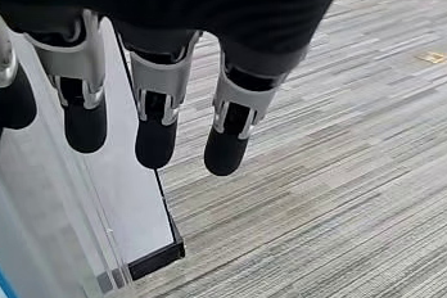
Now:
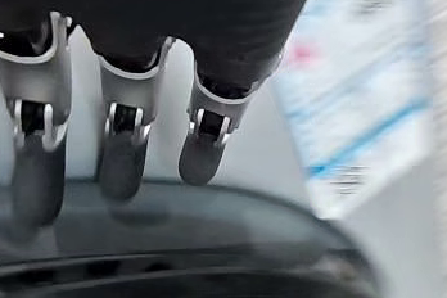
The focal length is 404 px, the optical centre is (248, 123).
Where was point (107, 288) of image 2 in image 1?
out of view
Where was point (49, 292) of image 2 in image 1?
out of view
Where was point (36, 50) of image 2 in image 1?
on the gripper
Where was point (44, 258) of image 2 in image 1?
out of view
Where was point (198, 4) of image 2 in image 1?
on the gripper
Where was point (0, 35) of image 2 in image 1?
on the gripper
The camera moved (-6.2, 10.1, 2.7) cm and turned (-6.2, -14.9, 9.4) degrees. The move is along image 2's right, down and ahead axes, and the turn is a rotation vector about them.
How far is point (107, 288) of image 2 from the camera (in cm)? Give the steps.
Same point in image 1: out of view, so can't triangulate
Estimated depth: about 15.6 cm
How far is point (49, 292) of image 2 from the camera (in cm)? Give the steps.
Same point in image 1: out of view, so can't triangulate
Estimated depth: about 15.0 cm
